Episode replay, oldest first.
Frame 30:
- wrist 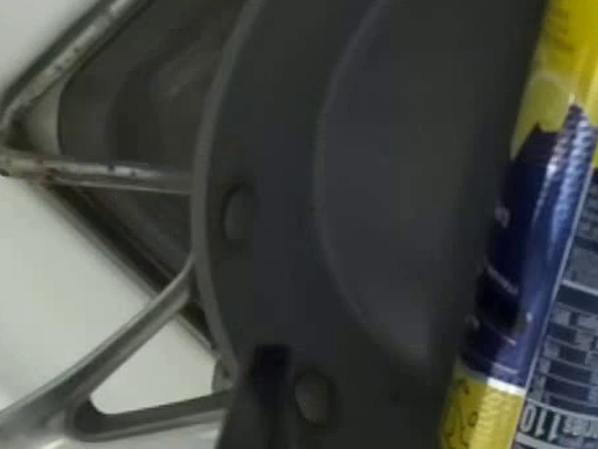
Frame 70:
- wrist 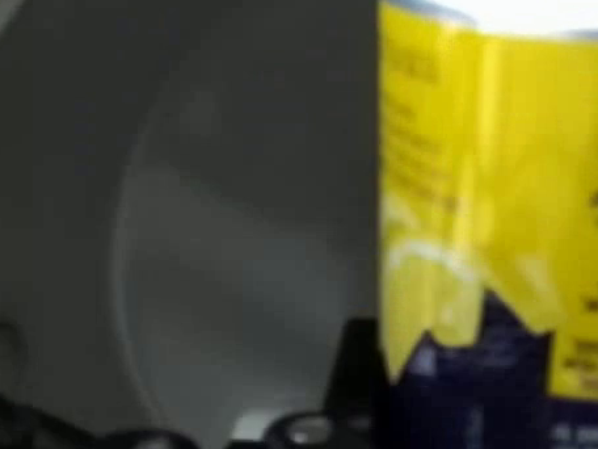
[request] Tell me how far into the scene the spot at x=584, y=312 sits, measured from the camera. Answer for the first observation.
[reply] The spot at x=584, y=312 sits about 225 millimeters away.
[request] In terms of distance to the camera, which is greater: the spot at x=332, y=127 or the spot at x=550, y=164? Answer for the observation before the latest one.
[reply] The spot at x=332, y=127 is farther.
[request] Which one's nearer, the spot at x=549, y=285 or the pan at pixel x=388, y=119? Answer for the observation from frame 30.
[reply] The spot at x=549, y=285 is closest.
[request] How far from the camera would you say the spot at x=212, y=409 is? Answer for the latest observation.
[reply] I'd estimate 212 millimeters.
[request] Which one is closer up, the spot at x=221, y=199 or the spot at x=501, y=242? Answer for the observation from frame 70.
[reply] The spot at x=501, y=242.
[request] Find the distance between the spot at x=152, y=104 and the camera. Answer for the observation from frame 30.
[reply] Roughly 298 millimeters from the viewpoint.
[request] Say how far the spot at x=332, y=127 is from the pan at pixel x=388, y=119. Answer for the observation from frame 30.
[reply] Approximately 15 millimeters.
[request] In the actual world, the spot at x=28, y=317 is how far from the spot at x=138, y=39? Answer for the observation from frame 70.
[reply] About 56 millimeters.
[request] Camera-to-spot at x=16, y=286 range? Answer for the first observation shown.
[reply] 321 millimeters.
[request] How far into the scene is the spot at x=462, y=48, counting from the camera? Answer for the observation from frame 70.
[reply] Around 110 millimeters.
